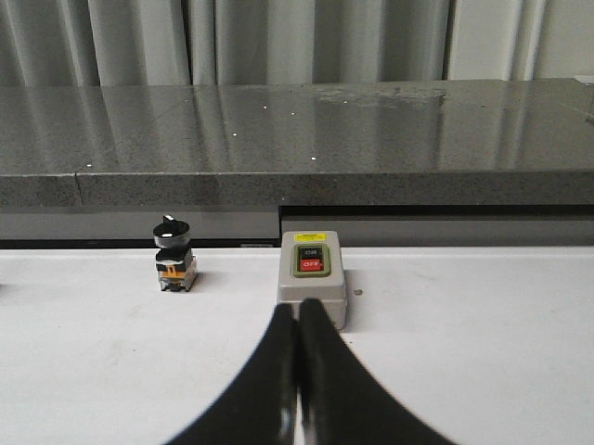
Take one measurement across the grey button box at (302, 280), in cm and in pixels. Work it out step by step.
Physical size: about 5.7 cm
Edges: (278, 280), (345, 280)
Apparent size = 345 - 278 = 67 px
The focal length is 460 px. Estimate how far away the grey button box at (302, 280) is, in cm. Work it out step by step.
Distance from the camera = focal length * physical size / apparent size = 460 * 5.7 / 67 = 39.1 cm
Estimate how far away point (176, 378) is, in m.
0.357
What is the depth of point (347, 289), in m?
0.460
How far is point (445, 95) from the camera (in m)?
0.885
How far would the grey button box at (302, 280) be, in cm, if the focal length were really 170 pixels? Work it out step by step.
Distance from the camera = focal length * physical size / apparent size = 170 * 5.7 / 67 = 14.5 cm
